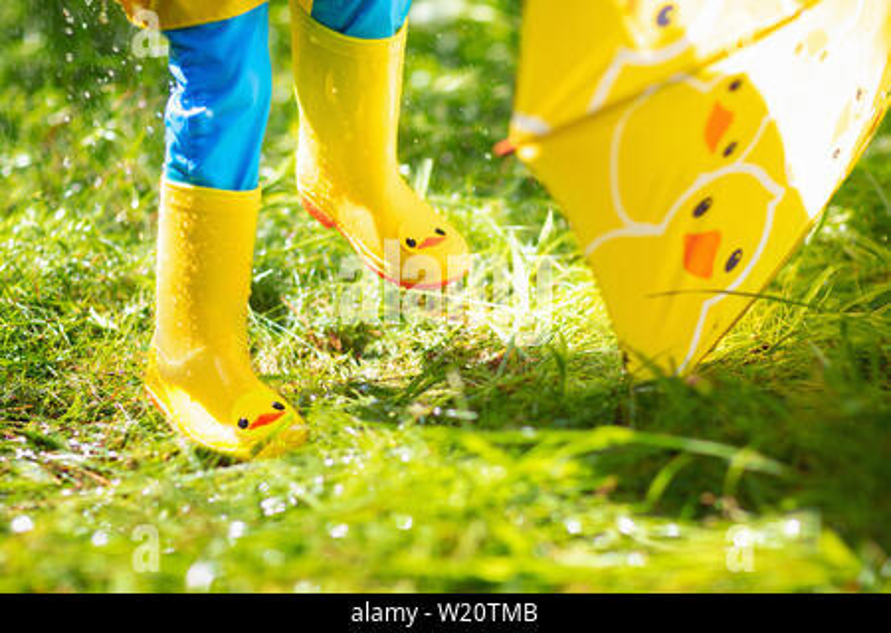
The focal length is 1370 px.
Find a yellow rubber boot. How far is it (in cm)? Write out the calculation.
Location: (212, 327)
Endpoints: (191, 186), (232, 455)
Apparent size = √((232 - 191)² + (455 - 186)²) = 272 px
Physical size ≈ 21.0 cm
Depth = focal length × physical size / apparent size = 1370 × 21.0 / 272 = 105.8 cm
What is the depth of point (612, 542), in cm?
91.1
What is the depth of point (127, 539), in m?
0.947
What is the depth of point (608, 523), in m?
0.921
